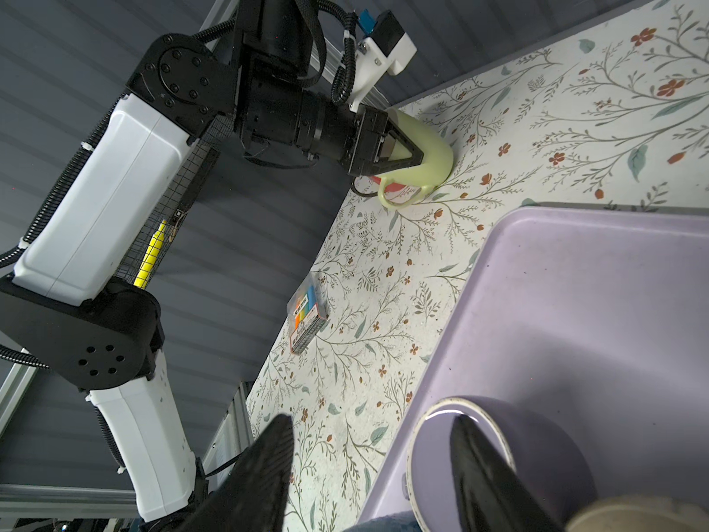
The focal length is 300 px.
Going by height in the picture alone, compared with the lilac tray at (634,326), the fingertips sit lower.
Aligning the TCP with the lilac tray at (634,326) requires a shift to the right.
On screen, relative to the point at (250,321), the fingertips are lower.
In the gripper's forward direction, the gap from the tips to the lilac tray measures 9.7 centimeters.
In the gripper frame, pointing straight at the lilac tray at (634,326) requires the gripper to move down.
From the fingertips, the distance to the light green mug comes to 35.7 centimeters.
